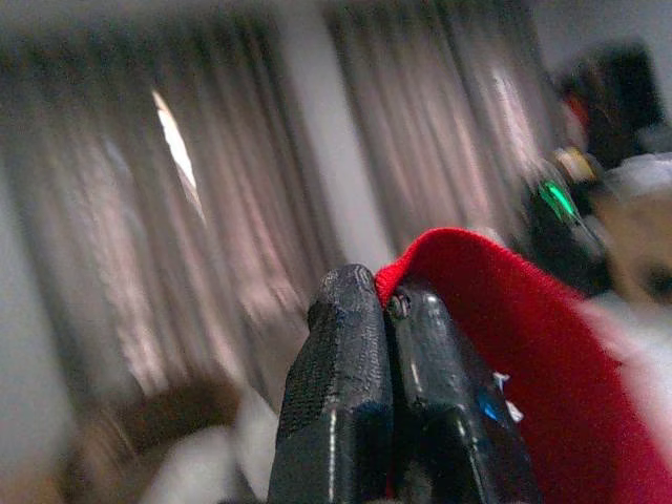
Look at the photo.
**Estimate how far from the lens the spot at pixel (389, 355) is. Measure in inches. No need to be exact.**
The camera is 3 inches from the spot at pixel (389, 355).

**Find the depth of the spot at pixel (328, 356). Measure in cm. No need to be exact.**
About 6 centimeters from the camera.

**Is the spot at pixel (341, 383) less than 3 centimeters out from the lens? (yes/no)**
No.

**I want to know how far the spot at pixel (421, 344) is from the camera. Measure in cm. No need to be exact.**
Approximately 7 centimeters.

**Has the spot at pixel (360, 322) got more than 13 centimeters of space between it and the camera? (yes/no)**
No.

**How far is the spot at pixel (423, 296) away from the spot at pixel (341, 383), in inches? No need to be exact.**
I'd say 1 inch.

